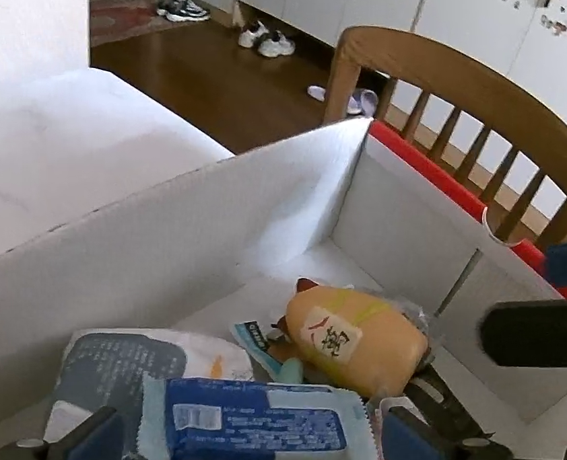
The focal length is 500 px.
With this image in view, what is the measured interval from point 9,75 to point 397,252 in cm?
112.1

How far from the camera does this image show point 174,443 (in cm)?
17.6

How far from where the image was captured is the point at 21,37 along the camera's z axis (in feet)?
3.401

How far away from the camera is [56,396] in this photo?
18.4cm

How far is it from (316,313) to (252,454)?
0.083 metres

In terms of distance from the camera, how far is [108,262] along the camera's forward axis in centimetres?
22.5

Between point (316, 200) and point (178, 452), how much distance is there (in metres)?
0.196

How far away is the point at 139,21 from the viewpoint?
244.4 cm

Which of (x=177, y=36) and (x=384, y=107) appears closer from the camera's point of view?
(x=384, y=107)

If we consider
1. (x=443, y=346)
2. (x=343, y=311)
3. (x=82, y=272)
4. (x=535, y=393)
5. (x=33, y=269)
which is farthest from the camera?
(x=443, y=346)

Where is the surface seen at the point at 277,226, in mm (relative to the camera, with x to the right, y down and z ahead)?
(-4, -2, 316)

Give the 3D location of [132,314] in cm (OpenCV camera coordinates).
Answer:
(-8.1, 4.5, 26.1)

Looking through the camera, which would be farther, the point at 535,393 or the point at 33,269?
the point at 535,393

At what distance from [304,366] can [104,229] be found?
12.4 cm

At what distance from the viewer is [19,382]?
8.61 inches

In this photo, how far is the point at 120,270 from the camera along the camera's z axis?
233 mm

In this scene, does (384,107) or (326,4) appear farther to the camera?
(326,4)

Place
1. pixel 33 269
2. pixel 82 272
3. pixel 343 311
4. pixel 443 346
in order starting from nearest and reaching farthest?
pixel 33 269, pixel 82 272, pixel 343 311, pixel 443 346

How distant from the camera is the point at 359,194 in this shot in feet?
1.125

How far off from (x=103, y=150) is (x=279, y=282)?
0.200 m

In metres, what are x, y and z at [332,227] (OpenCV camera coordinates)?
(0.036, -0.002, 0.369)

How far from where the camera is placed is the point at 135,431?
0.612 feet

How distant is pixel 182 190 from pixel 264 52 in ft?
7.444
